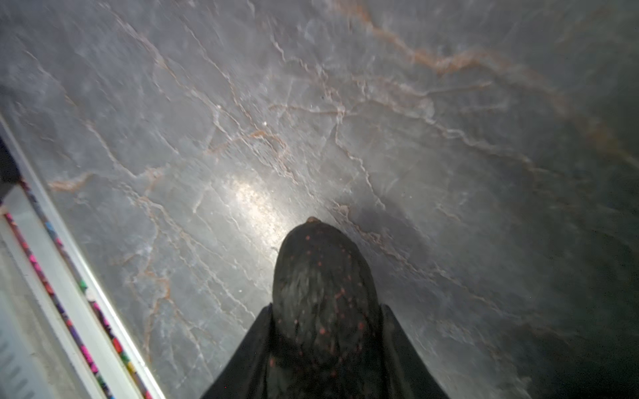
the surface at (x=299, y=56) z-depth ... 13.6cm.
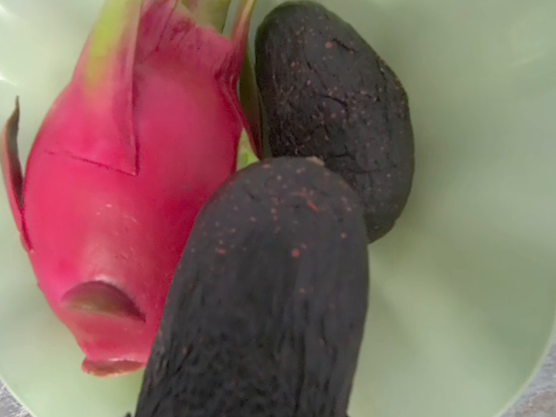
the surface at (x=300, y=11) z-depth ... 15.1cm.
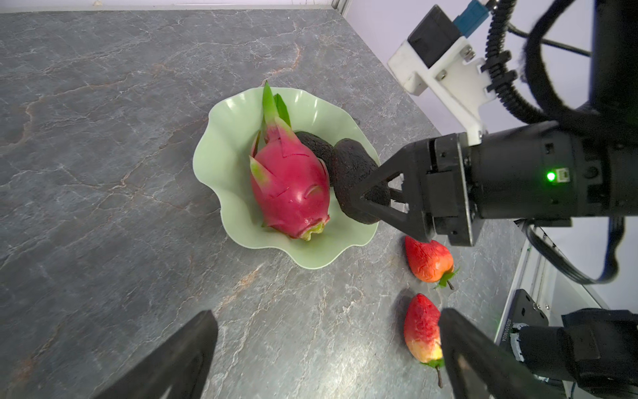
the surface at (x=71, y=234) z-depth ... 20.7cm.
